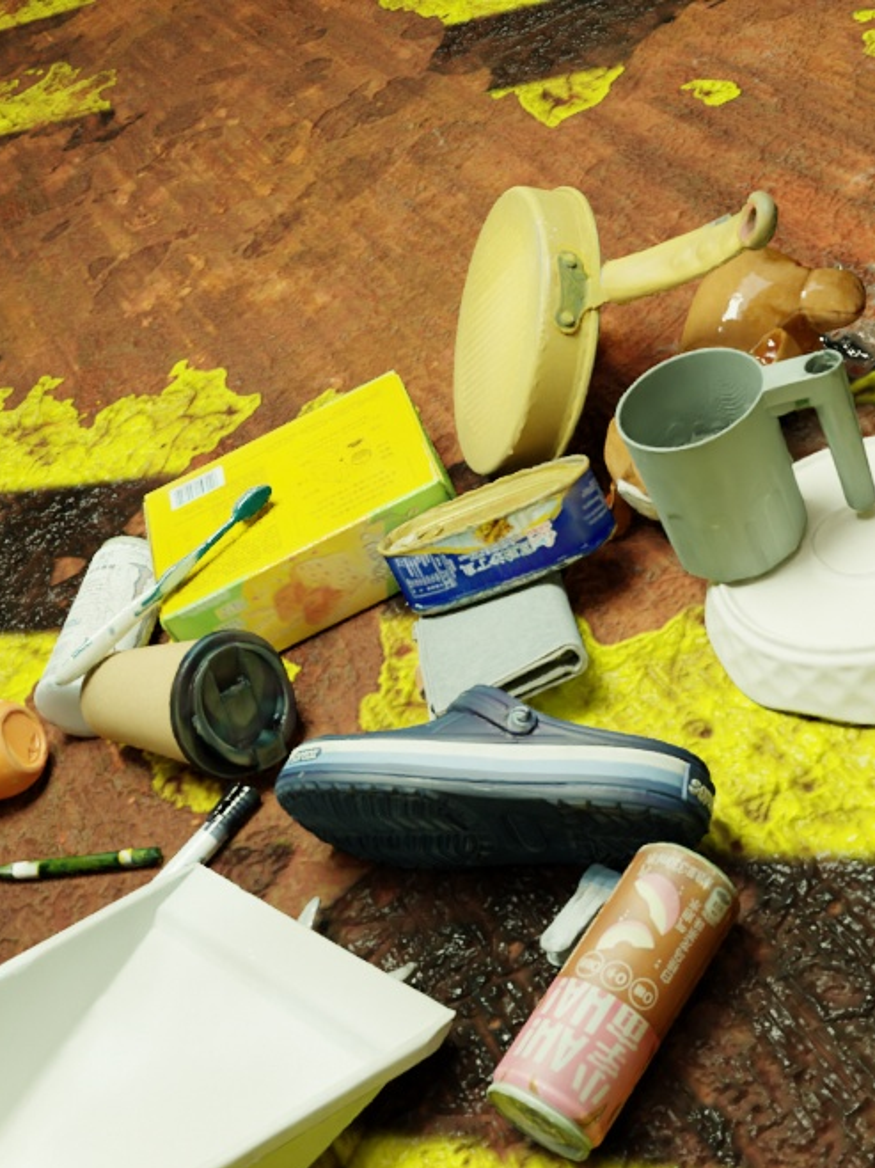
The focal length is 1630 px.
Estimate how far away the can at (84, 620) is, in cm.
114.0
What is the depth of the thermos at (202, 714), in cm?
103.6
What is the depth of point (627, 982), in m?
0.739
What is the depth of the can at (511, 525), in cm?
101.3
